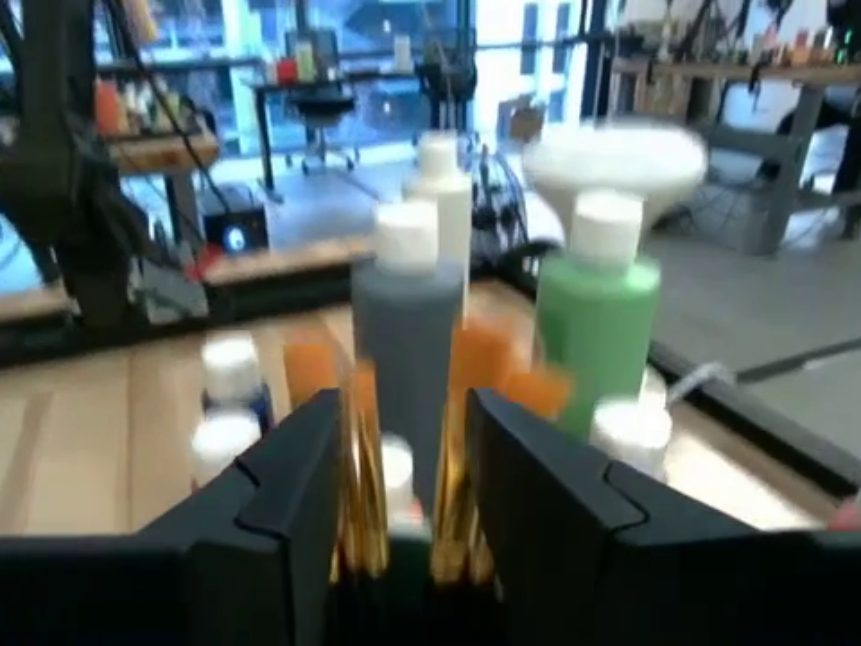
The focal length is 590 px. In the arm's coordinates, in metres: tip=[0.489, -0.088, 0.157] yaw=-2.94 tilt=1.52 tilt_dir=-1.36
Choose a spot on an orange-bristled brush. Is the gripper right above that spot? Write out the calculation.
Orange-bristled brush: at (481, 343)
Spot straight below the gripper: (423, 544)
Error right in the image ≈ 0.016 m
Error up in the image ≈ 0.018 m
Image right, in the arm's axes = (cos(yaw), sin(yaw)) = (cos(-2.94), sin(-2.94)) = (-0.980, -0.200)
Image up, in the arm's axes = (-sin(yaw), cos(yaw)) = (0.200, -0.980)
Move = error right × image right + error up × image up = 0.016 × (-0.980, -0.200) + 0.018 × (0.200, -0.980) = (-0.012, -0.021) m
New position = tip + move = (0.489, -0.088) + (-0.012, -0.021) = (0.477, -0.109) m
Length of the move = √((-0.012)² + (-0.021)²) = 0.024 m
Lined up (within 0.02 m)? 0.024 ≥ 0.02, so no
